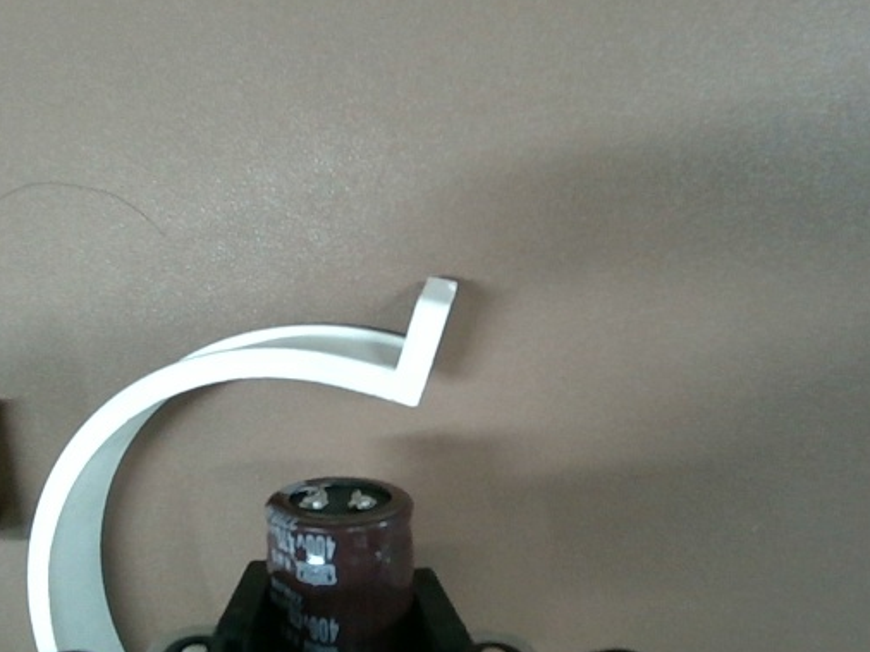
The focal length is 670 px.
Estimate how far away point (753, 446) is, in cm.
16.6
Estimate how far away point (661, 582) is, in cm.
17.8
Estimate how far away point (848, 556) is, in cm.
16.8
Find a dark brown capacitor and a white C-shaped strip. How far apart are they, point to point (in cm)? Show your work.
Dark brown capacitor: at (337, 537), depth ≈ 12.7 cm
White C-shaped strip: at (126, 417), depth ≈ 16.6 cm
Gap in the image plane ≈ 5.9 cm
Depth gap = 16.6 - 12.7 = 3.9 cm
Straight-line distance = sqrt(gap in the image plane^2 + depth gap^2) = sqrt(5.9^2 + 3.9^2) = 7.1 cm
